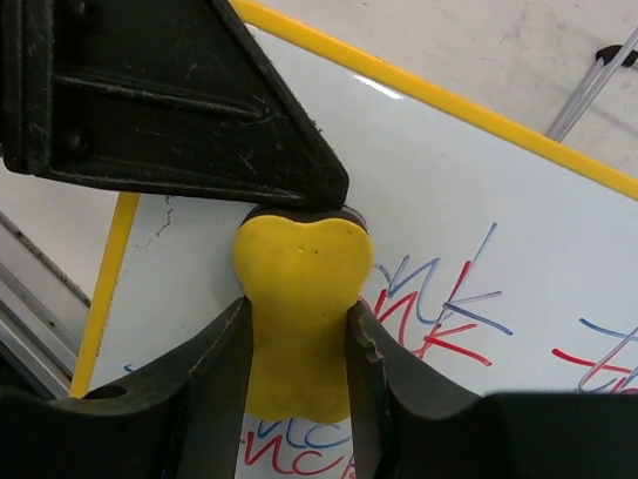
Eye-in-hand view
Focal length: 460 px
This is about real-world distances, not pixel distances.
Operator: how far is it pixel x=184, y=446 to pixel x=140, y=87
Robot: 84 mm
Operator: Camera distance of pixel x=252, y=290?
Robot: 132 mm
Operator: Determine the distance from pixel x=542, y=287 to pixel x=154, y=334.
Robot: 139 mm
